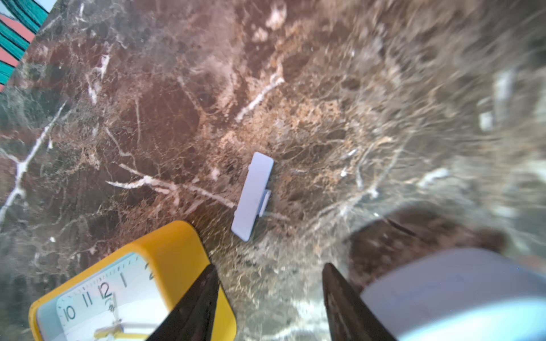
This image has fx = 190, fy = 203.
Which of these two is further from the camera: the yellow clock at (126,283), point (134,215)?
Point (134,215).
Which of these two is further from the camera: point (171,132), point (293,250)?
Point (171,132).
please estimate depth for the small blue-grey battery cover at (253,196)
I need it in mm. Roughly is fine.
138 mm.
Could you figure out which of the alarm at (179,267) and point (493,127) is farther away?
The alarm at (179,267).
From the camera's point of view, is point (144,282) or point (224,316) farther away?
Point (224,316).
